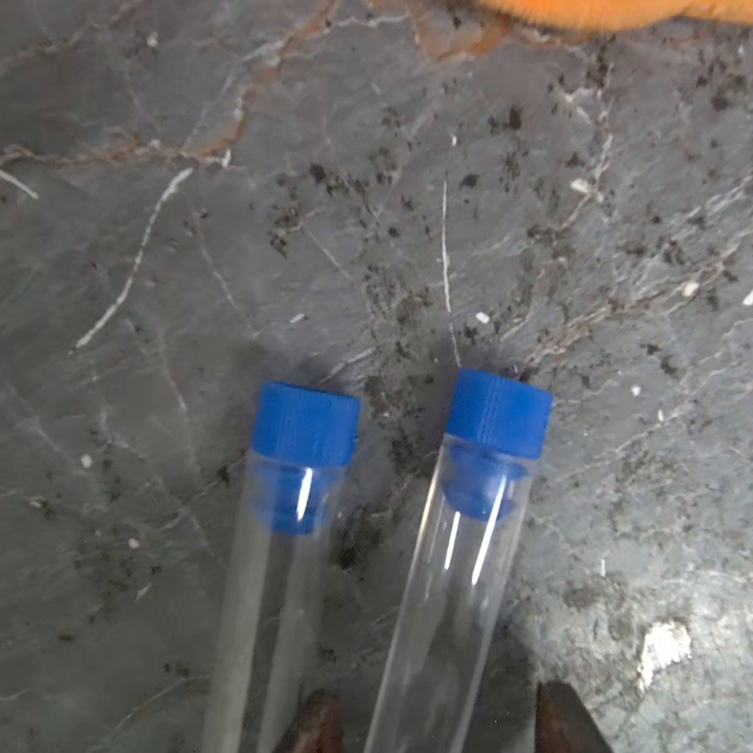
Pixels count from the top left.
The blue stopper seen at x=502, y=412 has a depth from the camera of 9.3 cm.
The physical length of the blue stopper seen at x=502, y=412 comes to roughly 1.6 cm.
